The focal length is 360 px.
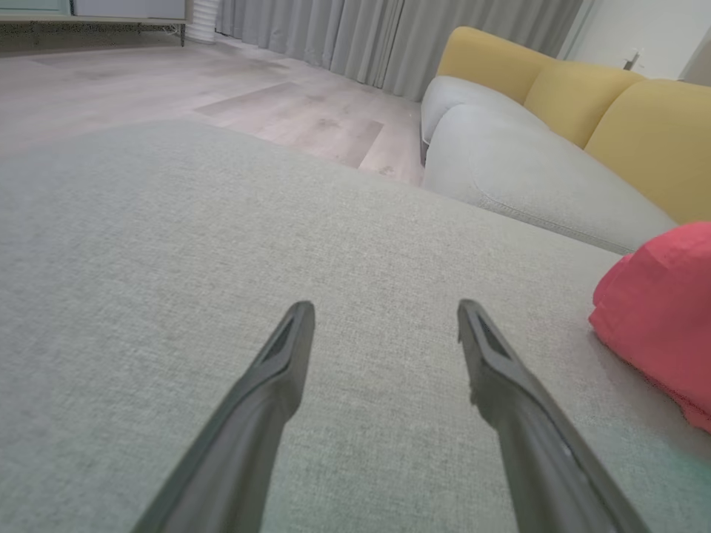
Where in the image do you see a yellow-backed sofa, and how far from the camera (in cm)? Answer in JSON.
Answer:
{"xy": [687, 148], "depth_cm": 91.3}

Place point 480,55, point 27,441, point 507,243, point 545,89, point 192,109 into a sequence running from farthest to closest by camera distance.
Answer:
point 480,55
point 545,89
point 192,109
point 507,243
point 27,441

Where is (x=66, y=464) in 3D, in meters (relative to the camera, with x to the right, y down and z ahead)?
(-0.096, 0.066, 0.120)

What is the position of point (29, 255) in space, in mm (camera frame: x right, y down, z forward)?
(-165, -6, 190)

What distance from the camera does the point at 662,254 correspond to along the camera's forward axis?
0.186 m

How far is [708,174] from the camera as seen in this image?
2.669 ft

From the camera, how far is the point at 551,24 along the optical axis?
9.604 ft

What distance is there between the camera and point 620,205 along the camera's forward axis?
67.3 centimetres

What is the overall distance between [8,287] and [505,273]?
29.5cm

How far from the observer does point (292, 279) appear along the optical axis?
214 millimetres

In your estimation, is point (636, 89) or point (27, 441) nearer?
point (27, 441)

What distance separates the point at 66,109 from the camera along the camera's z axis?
1.241 m

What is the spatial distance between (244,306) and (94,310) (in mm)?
65

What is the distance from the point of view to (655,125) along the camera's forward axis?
1.075m

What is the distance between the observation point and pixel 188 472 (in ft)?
0.194

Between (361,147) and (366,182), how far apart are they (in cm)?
145.4

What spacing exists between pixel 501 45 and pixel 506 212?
242.4 cm

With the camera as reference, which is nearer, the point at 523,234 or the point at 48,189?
the point at 48,189
